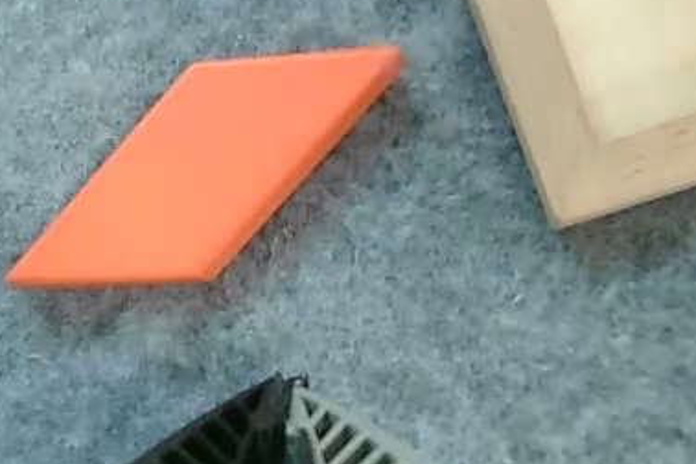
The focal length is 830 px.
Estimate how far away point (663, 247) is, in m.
0.13
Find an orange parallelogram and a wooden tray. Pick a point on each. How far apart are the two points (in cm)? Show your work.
Orange parallelogram: pixel (205, 166), depth: about 13.1 cm
Wooden tray: pixel (588, 153), depth: about 12.1 cm
Difference in the image plane: about 5.7 cm
Depth difference = 13.1 - 12.1 = 1.0 cm
Distance = sqrt(difference in the image plane^2 + depth difference^2) = sqrt(5.7^2 + 1.0^2) = 5.8 cm
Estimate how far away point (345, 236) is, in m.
0.14
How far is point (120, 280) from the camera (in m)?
0.13
